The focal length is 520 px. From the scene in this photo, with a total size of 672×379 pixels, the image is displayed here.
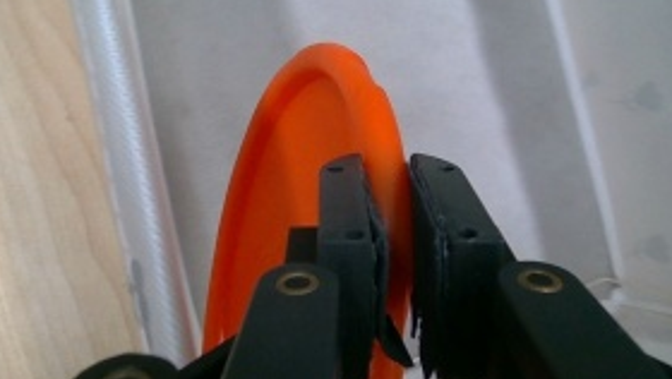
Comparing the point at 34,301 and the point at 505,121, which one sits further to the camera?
the point at 505,121

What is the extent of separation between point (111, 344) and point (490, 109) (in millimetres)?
258

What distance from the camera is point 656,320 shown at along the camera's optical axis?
12.36 inches

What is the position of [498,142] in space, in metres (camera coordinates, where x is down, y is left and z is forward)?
(-0.030, -0.104, 0.331)

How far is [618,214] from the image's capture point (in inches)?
13.44

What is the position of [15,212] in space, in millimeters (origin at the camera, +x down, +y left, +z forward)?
(11, 161, 264)

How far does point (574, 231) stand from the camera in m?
0.342

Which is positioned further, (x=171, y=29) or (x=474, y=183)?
(x=474, y=183)

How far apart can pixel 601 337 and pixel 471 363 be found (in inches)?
0.99

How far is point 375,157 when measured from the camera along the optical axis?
0.113 metres

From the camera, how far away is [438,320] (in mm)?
80

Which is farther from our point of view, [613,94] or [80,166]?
[613,94]

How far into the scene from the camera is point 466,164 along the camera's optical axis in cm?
32.6

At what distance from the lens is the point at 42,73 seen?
26.9 cm

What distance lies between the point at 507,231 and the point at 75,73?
0.267 meters

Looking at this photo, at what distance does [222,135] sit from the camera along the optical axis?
291mm

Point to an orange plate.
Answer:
(291, 209)

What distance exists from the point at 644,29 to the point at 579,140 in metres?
0.080
